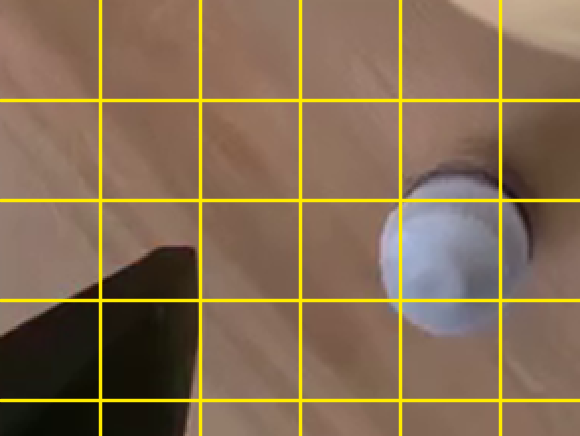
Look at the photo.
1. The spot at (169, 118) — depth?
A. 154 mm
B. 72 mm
A. 154 mm
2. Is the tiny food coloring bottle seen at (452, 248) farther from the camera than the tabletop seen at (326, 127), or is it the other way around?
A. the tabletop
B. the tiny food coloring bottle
A. the tabletop
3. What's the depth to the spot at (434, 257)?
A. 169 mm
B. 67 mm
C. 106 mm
C. 106 mm
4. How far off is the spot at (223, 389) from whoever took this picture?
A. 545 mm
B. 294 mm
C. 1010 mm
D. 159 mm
D. 159 mm
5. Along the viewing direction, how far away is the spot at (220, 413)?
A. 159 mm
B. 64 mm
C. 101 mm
A. 159 mm
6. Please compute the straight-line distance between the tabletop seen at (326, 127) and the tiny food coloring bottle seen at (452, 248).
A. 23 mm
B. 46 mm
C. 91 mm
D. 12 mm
B. 46 mm
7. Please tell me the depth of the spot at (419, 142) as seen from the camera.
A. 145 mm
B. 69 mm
A. 145 mm
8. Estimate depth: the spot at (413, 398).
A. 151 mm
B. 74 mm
A. 151 mm
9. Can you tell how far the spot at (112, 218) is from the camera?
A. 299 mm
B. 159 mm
B. 159 mm
